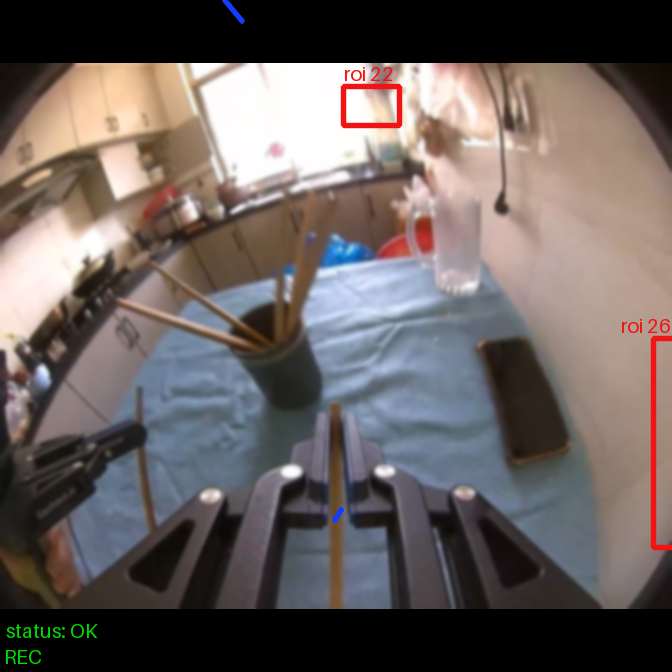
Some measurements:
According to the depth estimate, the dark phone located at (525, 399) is 0.21 m from the camera.
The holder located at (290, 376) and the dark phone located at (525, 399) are 0.25 m apart.
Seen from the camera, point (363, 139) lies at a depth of 1.32 m.
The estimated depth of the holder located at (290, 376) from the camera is 0.26 m.
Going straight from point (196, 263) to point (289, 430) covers 1.56 m.
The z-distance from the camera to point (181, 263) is 1.29 m.
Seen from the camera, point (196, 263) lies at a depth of 1.43 m.
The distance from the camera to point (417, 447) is 0.23 m.
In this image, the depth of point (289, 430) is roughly 0.28 m.
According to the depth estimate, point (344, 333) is 0.37 m from the camera.
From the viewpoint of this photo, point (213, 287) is 1.61 m away.
